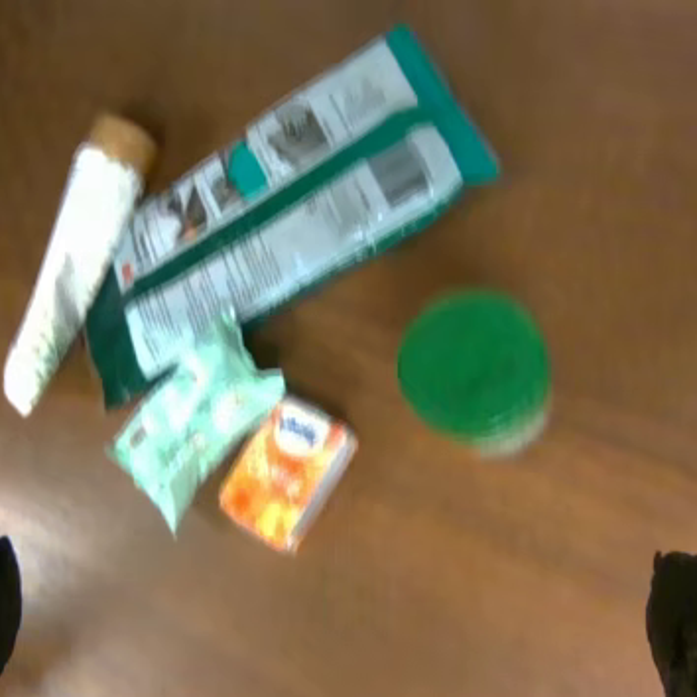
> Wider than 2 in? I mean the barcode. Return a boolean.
false
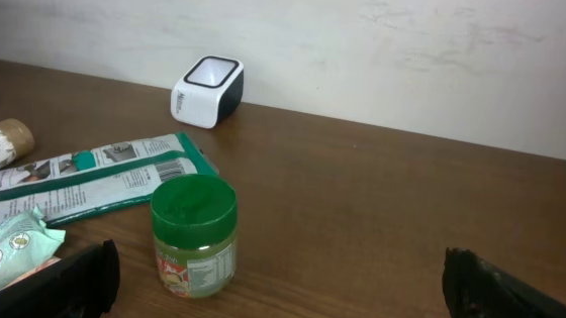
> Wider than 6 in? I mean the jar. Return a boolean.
false
